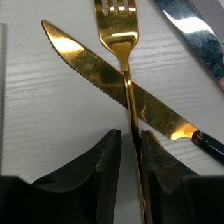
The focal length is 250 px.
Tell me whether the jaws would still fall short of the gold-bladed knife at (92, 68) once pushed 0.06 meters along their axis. nope
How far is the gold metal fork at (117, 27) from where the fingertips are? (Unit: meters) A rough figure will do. 0.06
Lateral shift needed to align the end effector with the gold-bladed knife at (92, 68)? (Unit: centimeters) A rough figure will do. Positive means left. +2
